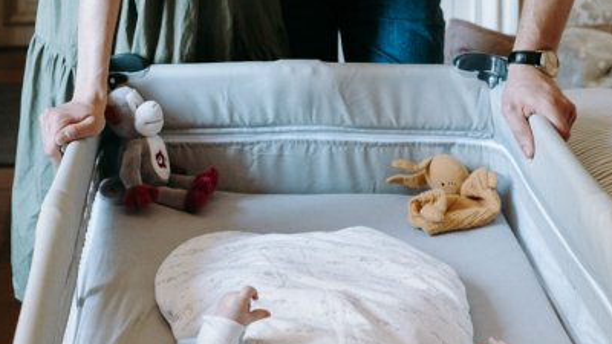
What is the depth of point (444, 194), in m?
1.698
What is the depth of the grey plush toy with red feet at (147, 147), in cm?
169.9
